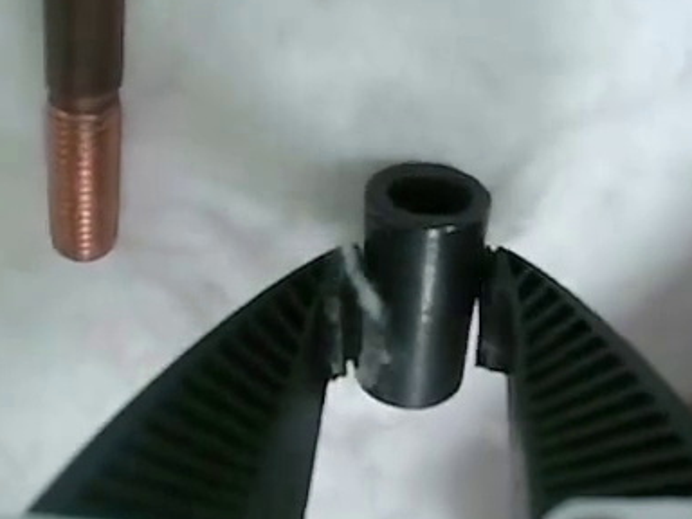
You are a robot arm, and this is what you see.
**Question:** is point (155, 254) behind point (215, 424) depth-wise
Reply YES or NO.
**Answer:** YES

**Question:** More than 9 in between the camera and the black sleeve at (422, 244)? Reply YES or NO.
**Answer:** NO

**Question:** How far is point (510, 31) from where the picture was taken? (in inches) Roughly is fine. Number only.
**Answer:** 5

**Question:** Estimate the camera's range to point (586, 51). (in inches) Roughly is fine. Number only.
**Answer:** 5

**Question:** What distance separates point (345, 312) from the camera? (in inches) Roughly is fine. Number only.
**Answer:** 5

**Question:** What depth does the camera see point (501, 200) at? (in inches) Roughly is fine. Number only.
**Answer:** 5

